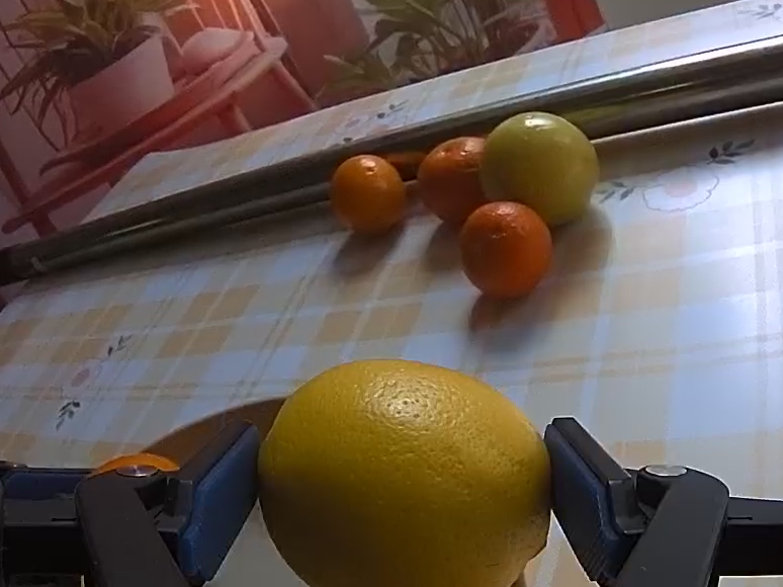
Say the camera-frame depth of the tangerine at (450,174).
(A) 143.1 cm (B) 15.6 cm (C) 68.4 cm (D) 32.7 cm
(D) 32.7 cm
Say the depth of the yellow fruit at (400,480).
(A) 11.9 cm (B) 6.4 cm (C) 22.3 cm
(A) 11.9 cm
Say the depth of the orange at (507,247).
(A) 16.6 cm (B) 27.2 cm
(B) 27.2 cm
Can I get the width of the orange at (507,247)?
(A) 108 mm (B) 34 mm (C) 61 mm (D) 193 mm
(B) 34 mm
